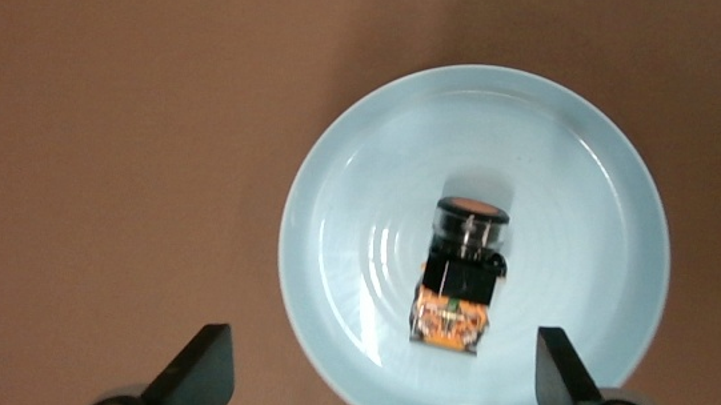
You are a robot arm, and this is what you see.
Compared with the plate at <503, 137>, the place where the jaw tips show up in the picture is lower.
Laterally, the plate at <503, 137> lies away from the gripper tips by 2.1 in to the right.
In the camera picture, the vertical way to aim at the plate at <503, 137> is up.
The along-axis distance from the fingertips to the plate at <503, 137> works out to 3.8 in.
